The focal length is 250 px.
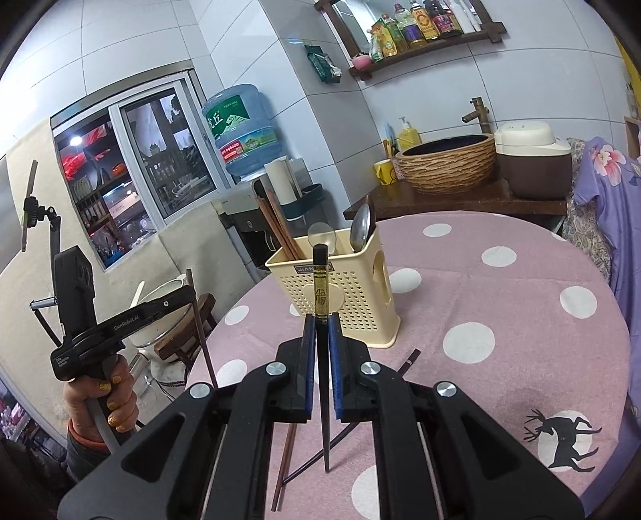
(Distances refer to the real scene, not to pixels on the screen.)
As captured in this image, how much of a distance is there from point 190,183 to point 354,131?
0.818 metres

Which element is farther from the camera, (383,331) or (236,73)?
(236,73)

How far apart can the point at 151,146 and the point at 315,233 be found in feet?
3.724

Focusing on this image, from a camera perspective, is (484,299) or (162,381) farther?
(162,381)

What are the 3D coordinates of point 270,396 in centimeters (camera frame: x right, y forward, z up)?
(-1.6, 6.6, -4.2)

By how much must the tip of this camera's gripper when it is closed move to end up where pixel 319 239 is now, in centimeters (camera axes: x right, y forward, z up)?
(-0.4, 19.2, 6.2)

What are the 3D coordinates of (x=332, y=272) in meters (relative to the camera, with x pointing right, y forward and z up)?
(0.012, 0.273, -0.016)

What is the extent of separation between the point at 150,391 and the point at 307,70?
1.521 metres

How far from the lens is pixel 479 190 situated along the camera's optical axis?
2.051 feet

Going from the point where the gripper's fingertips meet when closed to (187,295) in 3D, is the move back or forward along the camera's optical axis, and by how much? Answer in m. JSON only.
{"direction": "forward", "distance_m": 0.102}

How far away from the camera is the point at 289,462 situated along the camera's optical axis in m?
0.205

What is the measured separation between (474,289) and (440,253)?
0.133m

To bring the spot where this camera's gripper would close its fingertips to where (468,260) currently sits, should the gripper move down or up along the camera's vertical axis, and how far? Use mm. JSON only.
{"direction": "up", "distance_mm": 33}

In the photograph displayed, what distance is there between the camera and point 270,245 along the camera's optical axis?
1.040 m

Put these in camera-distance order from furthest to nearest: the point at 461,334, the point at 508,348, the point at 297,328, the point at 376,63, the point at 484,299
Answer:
the point at 376,63 > the point at 297,328 > the point at 484,299 > the point at 461,334 > the point at 508,348

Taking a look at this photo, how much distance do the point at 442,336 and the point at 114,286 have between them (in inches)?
44.57

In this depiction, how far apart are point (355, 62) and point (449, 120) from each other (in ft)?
1.625

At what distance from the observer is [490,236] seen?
16.50 inches

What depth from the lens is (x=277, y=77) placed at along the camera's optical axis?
0.799 m

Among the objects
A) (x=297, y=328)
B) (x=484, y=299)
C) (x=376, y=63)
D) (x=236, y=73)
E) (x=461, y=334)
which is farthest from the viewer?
(x=236, y=73)

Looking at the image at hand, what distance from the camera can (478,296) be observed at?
1.025ft

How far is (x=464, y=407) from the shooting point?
51 millimetres

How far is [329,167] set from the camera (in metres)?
0.938

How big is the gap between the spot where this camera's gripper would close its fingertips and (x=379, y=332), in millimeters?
200

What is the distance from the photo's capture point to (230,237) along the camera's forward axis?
1139mm

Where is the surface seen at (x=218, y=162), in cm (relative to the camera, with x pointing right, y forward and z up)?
(-51.8, 109.2, 48.1)

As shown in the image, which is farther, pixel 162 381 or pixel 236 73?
pixel 236 73
